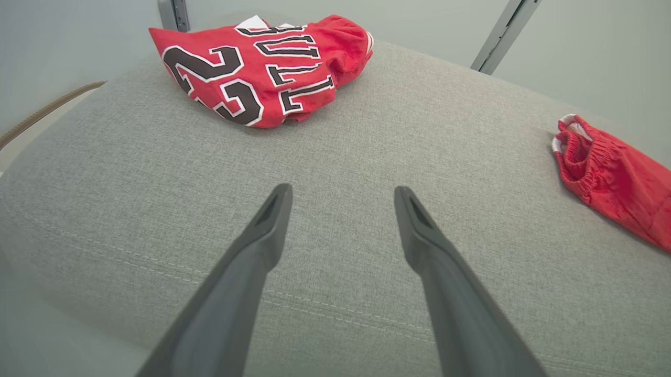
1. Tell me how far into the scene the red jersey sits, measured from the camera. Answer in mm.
230
